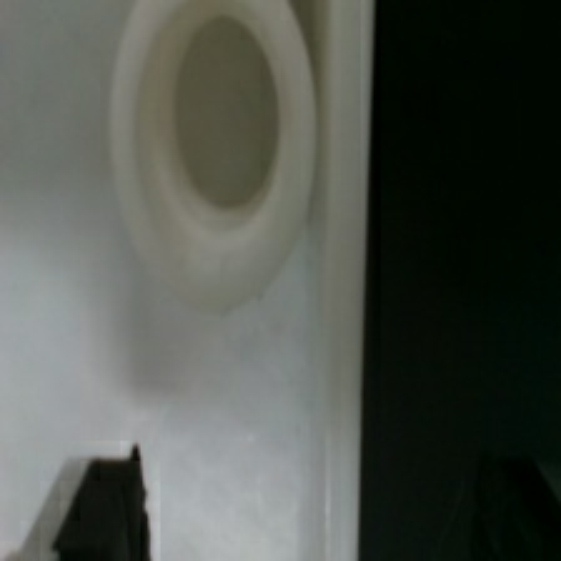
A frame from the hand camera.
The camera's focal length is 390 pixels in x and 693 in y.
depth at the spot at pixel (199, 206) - 9 centimeters
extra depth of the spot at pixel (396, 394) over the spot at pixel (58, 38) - 2 centimeters
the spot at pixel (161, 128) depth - 9 centimeters
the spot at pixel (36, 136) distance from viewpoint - 9 centimeters
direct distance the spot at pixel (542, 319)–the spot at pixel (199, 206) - 9 centimeters
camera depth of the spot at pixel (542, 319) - 11 centimeters
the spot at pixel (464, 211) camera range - 9 centimeters
